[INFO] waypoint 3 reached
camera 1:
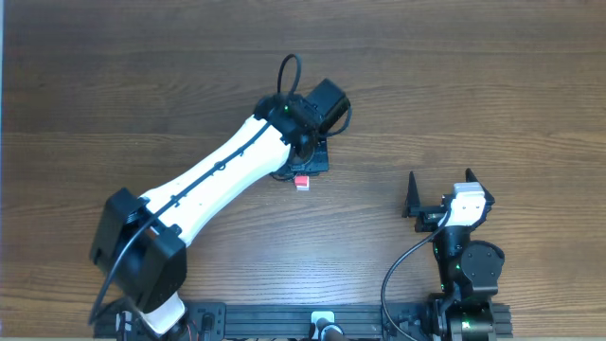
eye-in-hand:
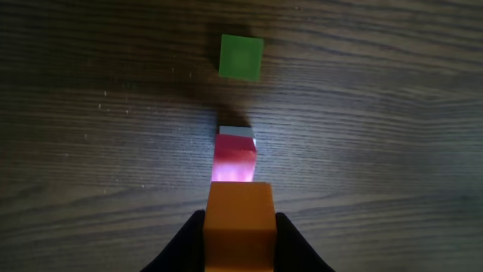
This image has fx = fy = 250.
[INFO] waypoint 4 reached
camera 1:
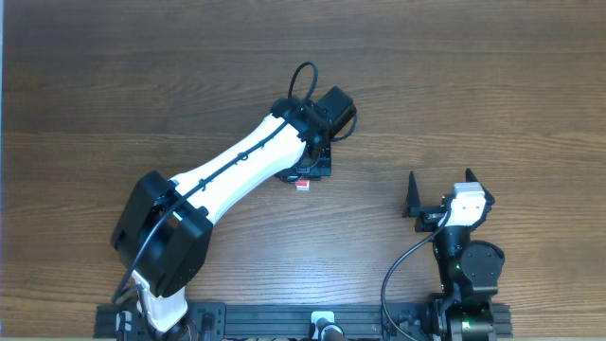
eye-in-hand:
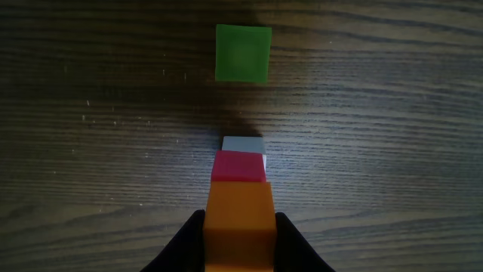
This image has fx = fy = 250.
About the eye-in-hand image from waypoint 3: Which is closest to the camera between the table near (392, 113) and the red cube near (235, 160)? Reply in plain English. Closer: the red cube
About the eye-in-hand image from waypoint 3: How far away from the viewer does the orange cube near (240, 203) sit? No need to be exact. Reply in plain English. 9 cm.
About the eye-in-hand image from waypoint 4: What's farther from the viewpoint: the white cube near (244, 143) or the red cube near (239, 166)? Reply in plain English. The white cube lies farther out.
